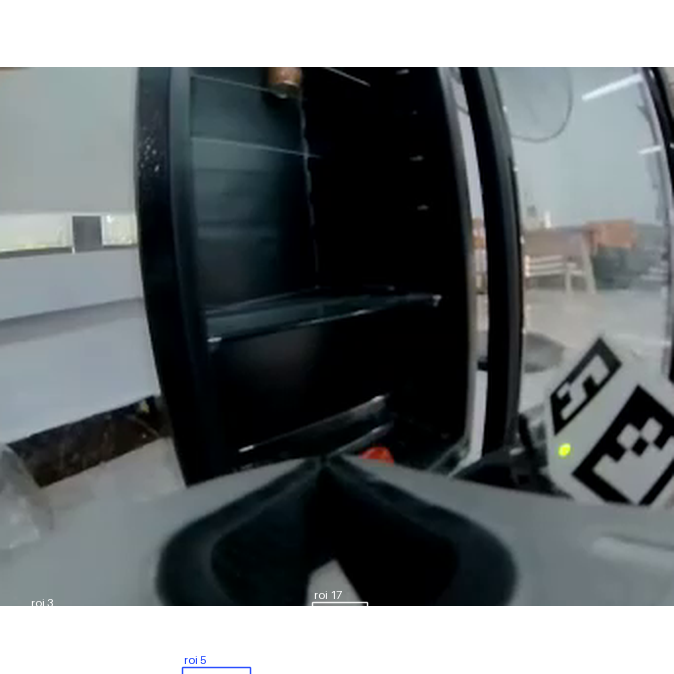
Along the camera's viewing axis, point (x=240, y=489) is 8.6 centimeters out.
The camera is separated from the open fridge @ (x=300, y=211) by 54.1 centimeters.
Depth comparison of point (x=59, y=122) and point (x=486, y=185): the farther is point (x=59, y=122).
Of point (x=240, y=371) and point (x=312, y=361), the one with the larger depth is point (x=312, y=361).
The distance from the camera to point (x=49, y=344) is 37.7 centimeters.
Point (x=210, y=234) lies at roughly 44.0 centimeters from the camera.
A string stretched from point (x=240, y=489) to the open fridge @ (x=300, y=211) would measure 54.3 centimeters.
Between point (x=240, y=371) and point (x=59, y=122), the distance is 79.4 centimeters.
